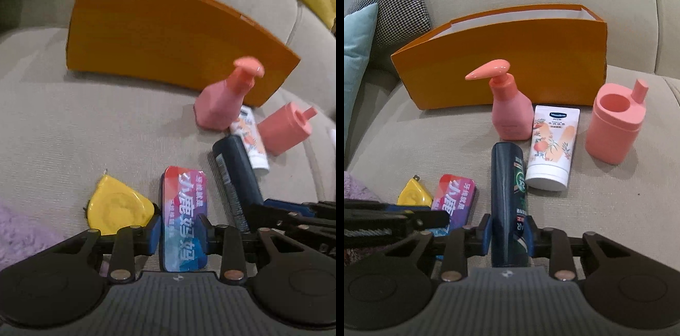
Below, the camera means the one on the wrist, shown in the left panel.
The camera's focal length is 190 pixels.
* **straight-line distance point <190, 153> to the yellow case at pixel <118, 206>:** 0.098 m.
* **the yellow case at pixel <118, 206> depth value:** 0.143 m.
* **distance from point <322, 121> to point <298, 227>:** 0.594 m.
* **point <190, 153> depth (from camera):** 0.204 m.
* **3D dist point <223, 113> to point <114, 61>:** 0.132 m.
